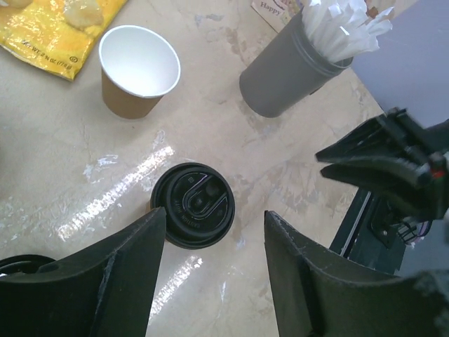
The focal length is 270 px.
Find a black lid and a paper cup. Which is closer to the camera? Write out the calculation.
Black lid: at (195, 196), depth ~ 26.9 cm
Paper cup: at (141, 67), depth ~ 30.8 cm
Compare the depths: 26.9 < 30.8
Closer: black lid
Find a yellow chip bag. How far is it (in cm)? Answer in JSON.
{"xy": [52, 34], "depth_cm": 33.0}
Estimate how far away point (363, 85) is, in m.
0.70
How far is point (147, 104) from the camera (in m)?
0.32
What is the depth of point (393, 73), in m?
0.69
